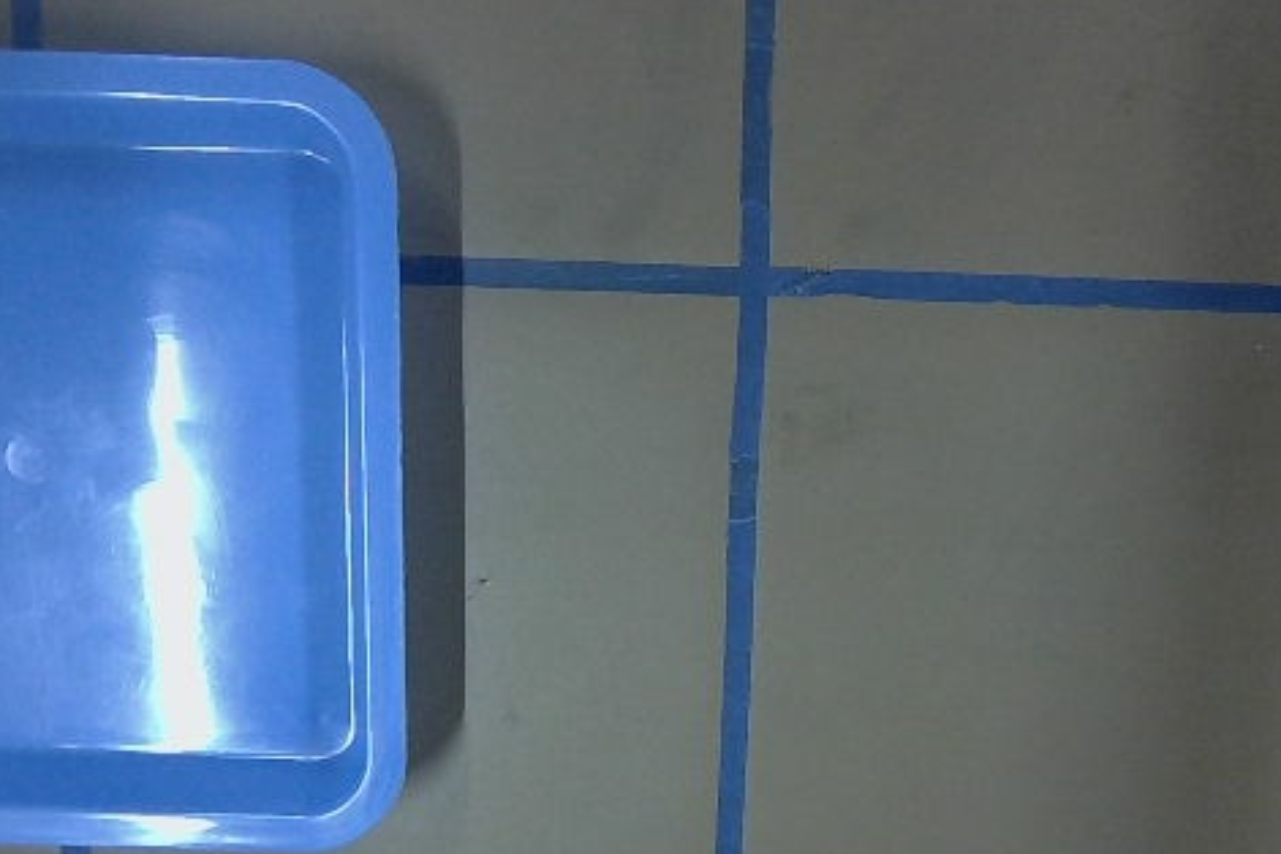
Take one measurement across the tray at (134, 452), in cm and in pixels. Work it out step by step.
Physical size ≈ 26.3 cm
Edge pixels: (131, 58), (131, 841)
Size in pixels = 841 − 58 = 783 px
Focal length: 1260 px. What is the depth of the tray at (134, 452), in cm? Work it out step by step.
Depth = focal length × physical size ÷ size in pixels = 1260 × 26.3 ÷ 783 = 42.3 cm
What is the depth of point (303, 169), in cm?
42.5
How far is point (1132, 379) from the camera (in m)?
0.45
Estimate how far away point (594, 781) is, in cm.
47.2
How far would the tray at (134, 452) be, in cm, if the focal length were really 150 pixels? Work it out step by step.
Depth = focal length × physical size ÷ size in pixels = 150 × 26.3 ÷ 783 = 5.0 cm
